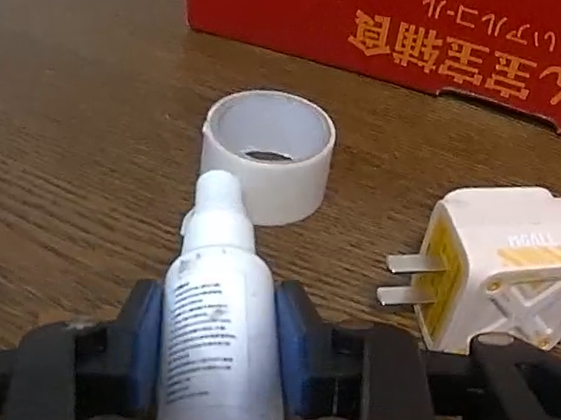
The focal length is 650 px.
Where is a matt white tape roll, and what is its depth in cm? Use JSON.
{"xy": [267, 137], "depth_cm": 23.3}
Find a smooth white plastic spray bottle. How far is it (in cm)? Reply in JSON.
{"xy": [219, 391], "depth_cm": 10.7}
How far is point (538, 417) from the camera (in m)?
0.065
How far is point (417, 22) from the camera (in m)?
0.269
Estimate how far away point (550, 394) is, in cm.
7.5
